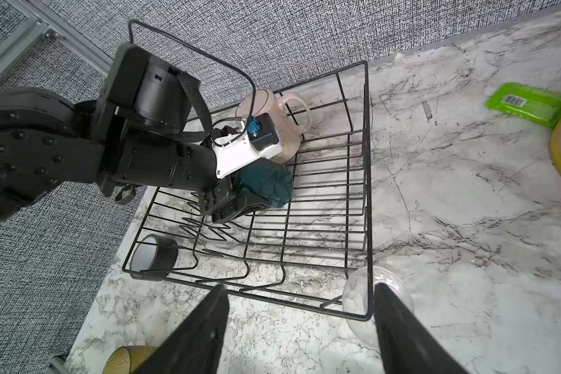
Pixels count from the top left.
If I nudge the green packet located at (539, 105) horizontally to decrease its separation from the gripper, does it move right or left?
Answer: Left
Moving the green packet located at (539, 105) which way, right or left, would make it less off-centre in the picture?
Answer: Left
